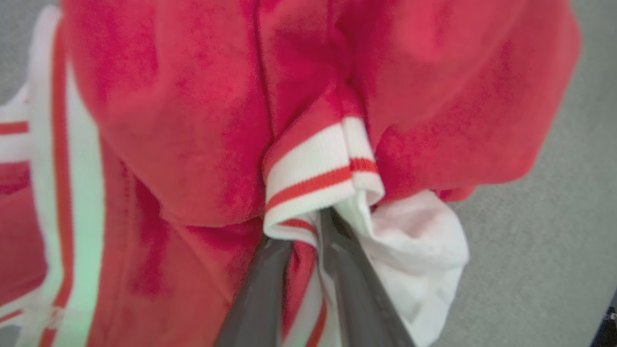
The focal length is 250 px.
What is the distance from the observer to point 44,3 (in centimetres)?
12.5

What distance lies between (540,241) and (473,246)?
0.043 meters

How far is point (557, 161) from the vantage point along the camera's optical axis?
13.4cm

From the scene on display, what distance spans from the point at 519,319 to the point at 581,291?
0.047 m

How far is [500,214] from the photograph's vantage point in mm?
125

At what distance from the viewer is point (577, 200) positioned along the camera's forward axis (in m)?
0.134

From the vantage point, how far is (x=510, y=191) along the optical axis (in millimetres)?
128

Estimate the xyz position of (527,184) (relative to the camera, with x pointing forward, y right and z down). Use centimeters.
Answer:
(12.9, 11.7, 0.6)

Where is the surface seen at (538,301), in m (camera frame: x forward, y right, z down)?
(0.127, 0.121, 0.068)

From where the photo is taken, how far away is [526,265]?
0.126 m

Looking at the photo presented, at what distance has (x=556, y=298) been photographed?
0.423 feet

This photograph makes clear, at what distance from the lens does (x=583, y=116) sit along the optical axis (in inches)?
5.54

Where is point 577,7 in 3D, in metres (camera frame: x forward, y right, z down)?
(0.149, 0.180, -0.111)

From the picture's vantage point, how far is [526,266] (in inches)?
4.97
